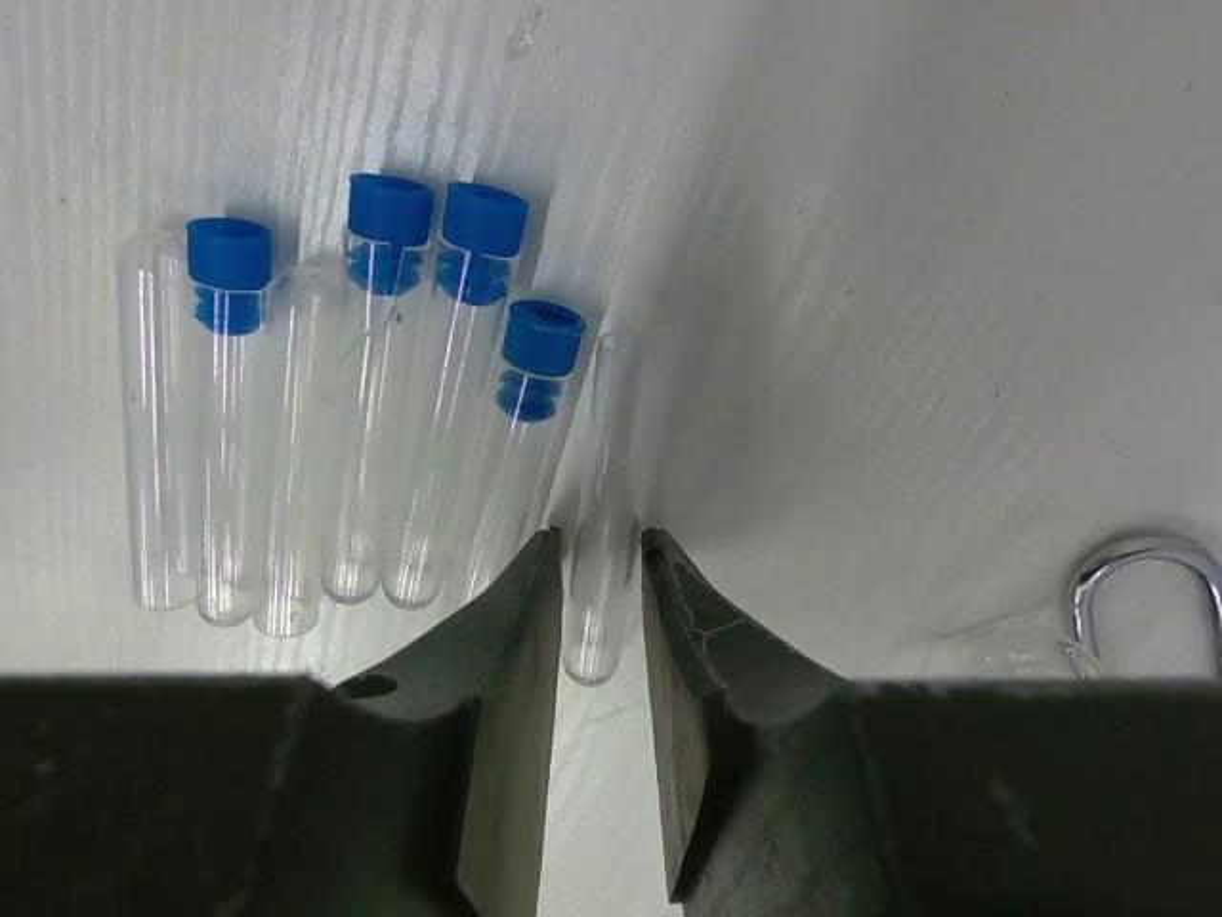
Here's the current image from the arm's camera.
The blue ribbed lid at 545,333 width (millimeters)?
13

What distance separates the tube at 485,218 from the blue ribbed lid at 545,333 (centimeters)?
2.0

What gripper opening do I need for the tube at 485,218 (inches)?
0.5

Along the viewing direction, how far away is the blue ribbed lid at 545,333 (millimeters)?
123

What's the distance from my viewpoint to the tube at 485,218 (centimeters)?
11.4

